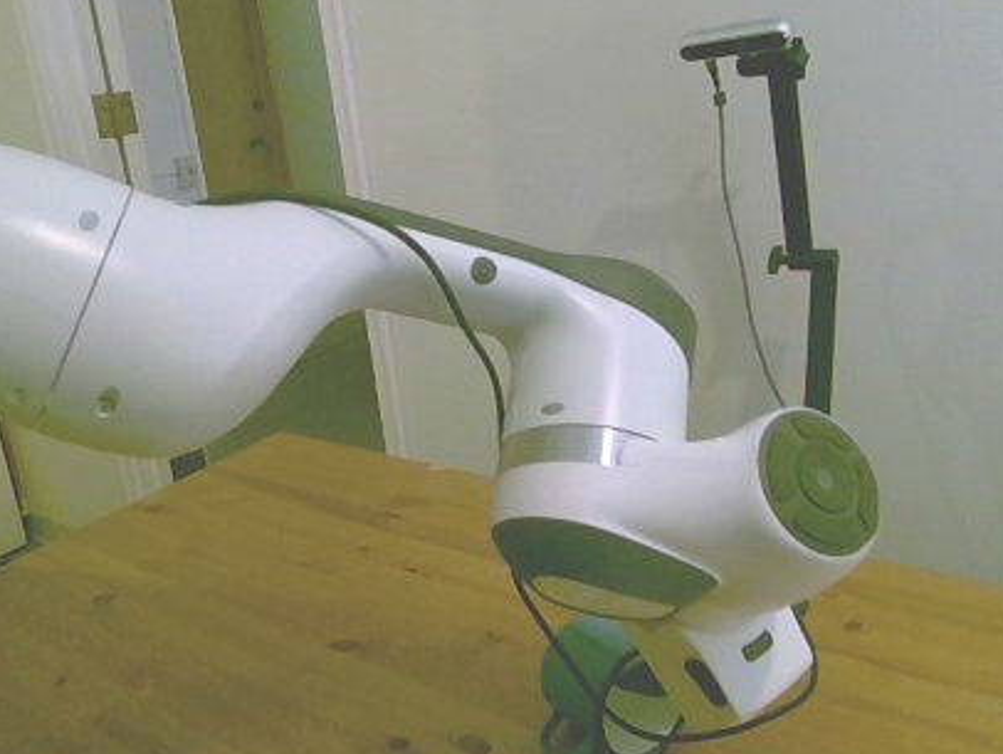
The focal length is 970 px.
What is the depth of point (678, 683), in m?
0.610
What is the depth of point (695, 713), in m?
0.606
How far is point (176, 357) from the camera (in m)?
0.365
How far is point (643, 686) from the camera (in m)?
0.675
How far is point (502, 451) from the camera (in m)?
0.488
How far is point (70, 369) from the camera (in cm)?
36.1
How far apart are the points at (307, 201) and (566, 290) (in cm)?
14.3
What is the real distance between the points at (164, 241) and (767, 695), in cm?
41.1
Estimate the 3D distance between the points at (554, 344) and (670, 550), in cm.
11.4
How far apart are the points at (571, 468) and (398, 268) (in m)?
0.124
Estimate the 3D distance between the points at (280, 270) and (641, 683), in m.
0.439
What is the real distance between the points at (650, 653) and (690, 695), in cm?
3.5
